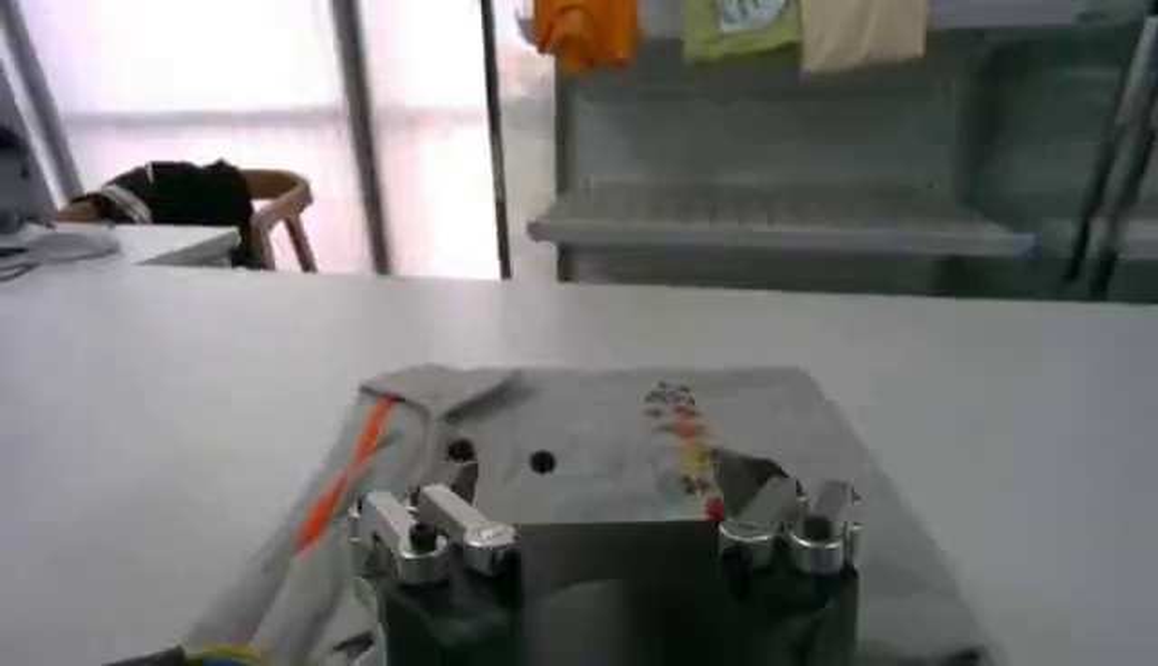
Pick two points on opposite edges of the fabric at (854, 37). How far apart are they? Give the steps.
True size ≈ 18.7 cm
Endpoints: (804, 37), (925, 37)
Apparent size = 925 - 804 = 121 px
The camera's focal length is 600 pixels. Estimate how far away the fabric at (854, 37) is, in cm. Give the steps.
Depth = focal length · true size / apparent size = 600 · 18.7 / 121 = 92.7 cm
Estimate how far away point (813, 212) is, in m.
1.185
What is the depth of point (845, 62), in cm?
96.5
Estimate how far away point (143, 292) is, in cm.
65.2
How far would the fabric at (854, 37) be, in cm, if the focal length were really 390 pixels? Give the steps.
Depth = focal length · true size / apparent size = 390 · 18.7 / 121 = 60.3 cm
